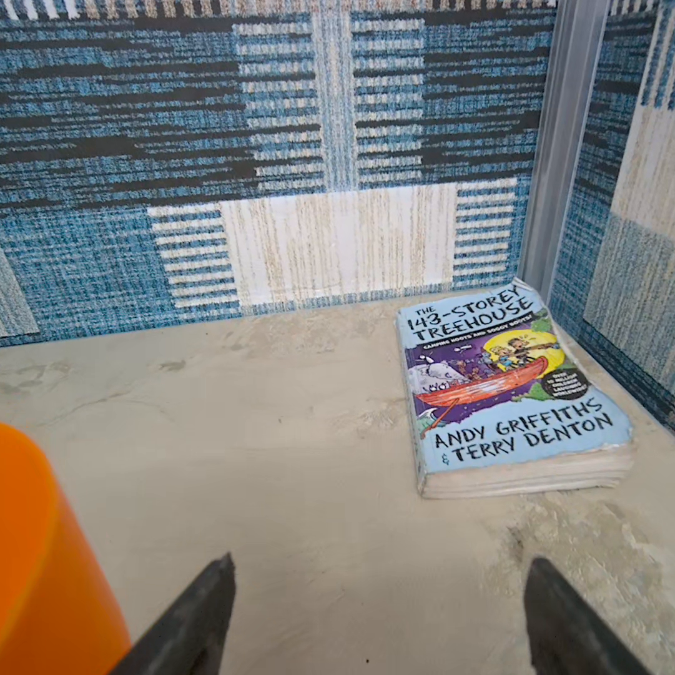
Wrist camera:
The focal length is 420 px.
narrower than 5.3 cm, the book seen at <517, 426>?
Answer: No.
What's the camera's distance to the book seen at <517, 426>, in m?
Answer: 0.275 m.
